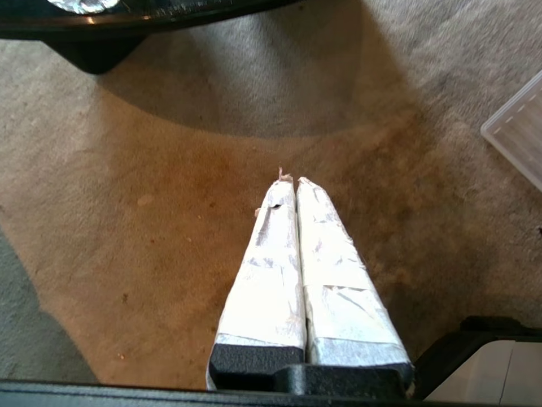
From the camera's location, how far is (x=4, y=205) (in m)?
0.652

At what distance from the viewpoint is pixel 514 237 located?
25.80 inches

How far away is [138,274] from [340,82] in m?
0.521

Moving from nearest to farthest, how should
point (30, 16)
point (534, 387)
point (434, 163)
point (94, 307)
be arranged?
point (30, 16) < point (534, 387) < point (94, 307) < point (434, 163)

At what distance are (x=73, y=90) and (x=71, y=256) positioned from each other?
0.325 metres

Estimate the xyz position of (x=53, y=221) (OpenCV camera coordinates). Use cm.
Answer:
(-39.5, 3.2, 64.7)

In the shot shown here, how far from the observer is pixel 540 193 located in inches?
26.47

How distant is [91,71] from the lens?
680mm

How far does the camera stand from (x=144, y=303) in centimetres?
62.0

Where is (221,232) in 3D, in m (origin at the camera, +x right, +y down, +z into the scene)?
(-0.090, 0.052, 0.648)

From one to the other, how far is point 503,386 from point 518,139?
1.625 feet

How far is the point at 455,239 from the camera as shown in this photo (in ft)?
2.143

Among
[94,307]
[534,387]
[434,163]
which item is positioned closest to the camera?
[534,387]

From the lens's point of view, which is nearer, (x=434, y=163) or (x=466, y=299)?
(x=466, y=299)

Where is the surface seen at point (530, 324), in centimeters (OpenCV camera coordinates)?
(44.0, 20.5, 62.6)

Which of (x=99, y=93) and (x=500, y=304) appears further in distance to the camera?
(x=99, y=93)

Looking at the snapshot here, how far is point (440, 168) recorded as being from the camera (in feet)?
2.231

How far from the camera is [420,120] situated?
699 millimetres

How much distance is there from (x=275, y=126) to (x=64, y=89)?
16.56 inches

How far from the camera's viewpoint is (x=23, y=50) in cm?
71.9

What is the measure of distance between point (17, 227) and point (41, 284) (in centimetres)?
11.6

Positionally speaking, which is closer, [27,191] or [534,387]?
[534,387]

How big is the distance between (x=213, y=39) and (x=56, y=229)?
0.470 meters
